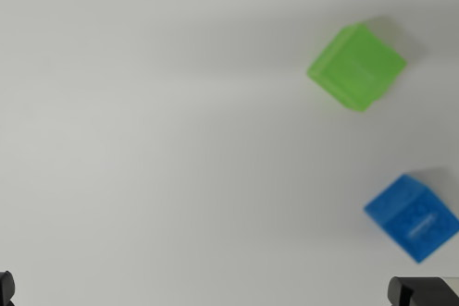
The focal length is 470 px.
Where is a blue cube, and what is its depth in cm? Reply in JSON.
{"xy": [408, 210], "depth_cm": 42.8}
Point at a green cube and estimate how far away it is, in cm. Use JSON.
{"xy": [356, 68], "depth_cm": 40.4}
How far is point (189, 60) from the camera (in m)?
0.456
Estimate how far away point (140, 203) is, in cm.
48.4
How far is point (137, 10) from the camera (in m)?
0.449
